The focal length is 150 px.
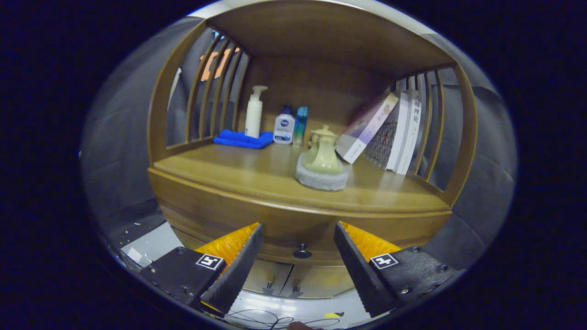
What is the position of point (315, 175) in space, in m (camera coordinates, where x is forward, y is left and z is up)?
(0.182, -0.022, -0.013)

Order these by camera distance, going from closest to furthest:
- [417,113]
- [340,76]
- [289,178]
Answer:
[289,178]
[417,113]
[340,76]

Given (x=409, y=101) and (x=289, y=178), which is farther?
(x=409, y=101)

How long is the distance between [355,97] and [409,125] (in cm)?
22.0

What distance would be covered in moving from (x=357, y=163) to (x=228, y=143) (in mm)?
327

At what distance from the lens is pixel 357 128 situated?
364mm

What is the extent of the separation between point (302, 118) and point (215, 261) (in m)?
0.432

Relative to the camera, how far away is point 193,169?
173 mm

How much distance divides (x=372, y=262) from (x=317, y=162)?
0.148 meters

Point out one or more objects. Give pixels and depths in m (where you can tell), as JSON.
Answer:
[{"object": "countertop", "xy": [257, 176], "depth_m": 0.192}, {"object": "grey round mat", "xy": [321, 179], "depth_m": 0.179}, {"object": "small dark round knob", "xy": [301, 251]}, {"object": "small white bottle", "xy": [284, 126], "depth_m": 0.427}, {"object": "folded blue cloth", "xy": [243, 138], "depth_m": 0.346}, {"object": "pale green teapot", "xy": [323, 155], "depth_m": 0.196}]

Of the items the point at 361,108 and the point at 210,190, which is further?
the point at 361,108

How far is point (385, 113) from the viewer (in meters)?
0.293

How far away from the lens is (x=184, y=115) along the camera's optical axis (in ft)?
2.409

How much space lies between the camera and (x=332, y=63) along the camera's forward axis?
1.232ft

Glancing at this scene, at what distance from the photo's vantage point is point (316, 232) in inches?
5.69

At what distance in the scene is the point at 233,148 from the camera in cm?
32.1

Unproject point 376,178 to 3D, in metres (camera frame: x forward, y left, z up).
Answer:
(0.256, -0.153, -0.028)

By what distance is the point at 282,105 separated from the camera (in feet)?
1.458
